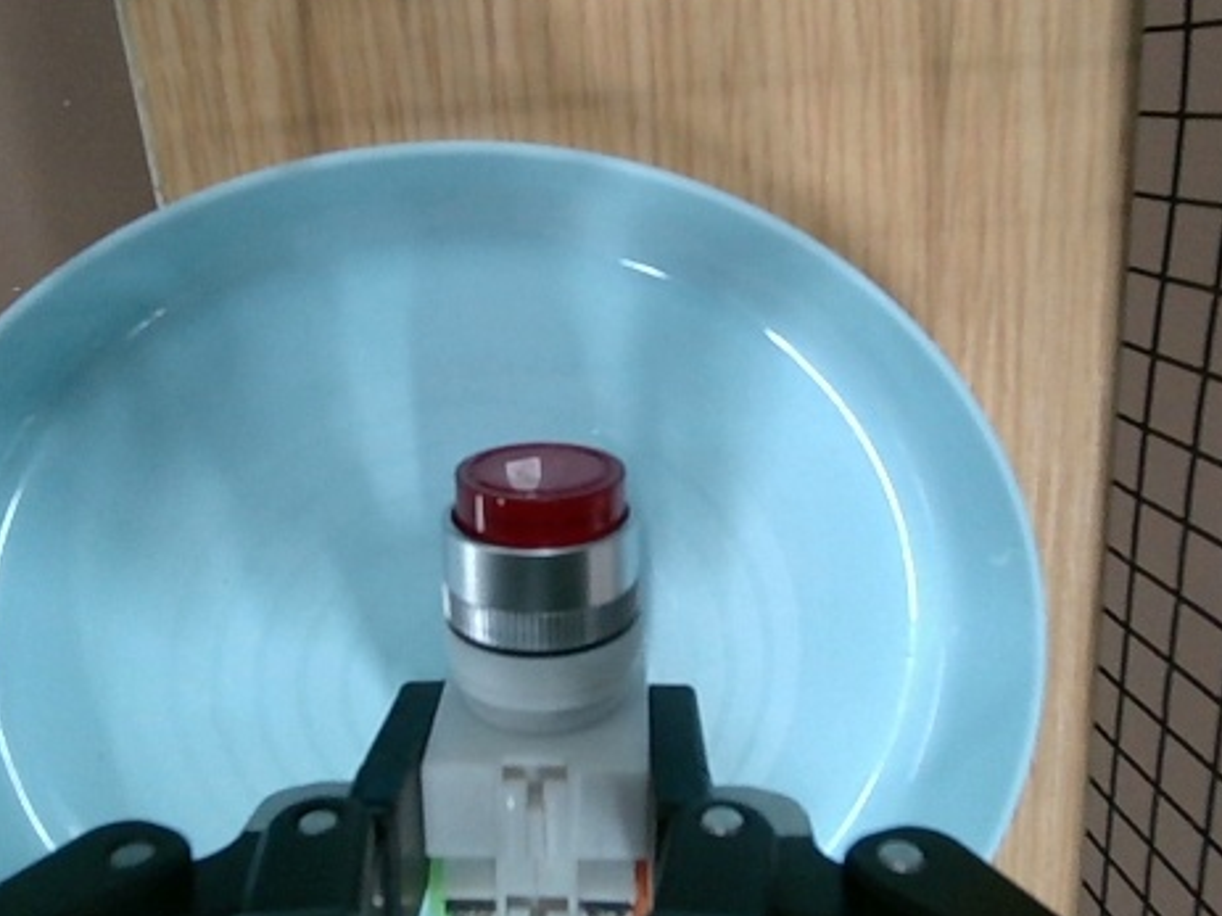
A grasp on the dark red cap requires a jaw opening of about 2.2 cm.
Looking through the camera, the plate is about 15.8 cm away.
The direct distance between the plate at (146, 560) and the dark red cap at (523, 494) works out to 6.9 cm.
